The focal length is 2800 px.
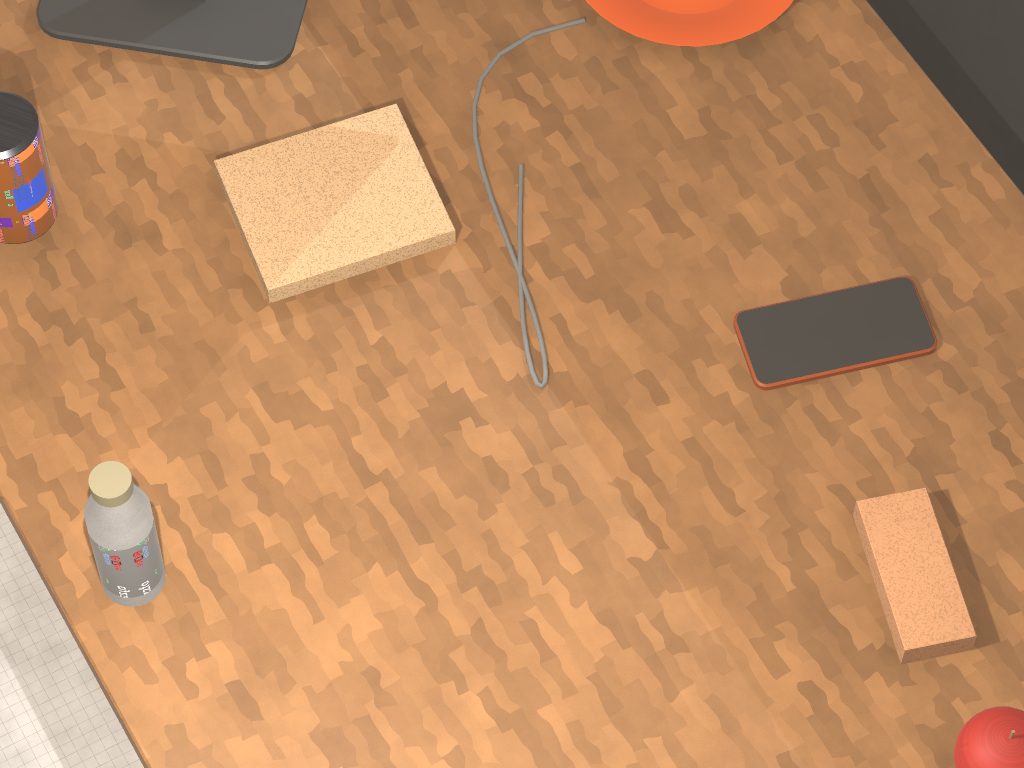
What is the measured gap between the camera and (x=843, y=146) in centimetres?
229.2

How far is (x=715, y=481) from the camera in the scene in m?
2.13

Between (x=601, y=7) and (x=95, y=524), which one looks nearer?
(x=95, y=524)

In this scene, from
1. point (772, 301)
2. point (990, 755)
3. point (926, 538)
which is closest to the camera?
point (990, 755)

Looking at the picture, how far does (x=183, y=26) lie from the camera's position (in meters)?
2.34

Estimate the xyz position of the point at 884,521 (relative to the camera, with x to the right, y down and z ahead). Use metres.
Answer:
(0.277, 0.102, 2.084)

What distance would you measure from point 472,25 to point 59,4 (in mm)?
347

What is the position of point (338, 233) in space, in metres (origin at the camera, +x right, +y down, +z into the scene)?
(-0.138, -0.119, 2.220)

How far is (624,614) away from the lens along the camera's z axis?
6.793 feet

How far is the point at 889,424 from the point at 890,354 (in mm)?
59

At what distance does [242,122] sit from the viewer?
230.0cm

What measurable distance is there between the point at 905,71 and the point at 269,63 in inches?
20.82

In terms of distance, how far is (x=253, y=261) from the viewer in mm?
2221

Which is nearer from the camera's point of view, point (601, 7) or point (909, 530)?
point (909, 530)

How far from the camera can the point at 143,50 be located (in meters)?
2.33

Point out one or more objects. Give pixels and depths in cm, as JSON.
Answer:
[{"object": "box", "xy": [914, 575], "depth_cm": 206.1}]

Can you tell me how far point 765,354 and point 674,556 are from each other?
0.19 meters

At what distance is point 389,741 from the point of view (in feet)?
6.62
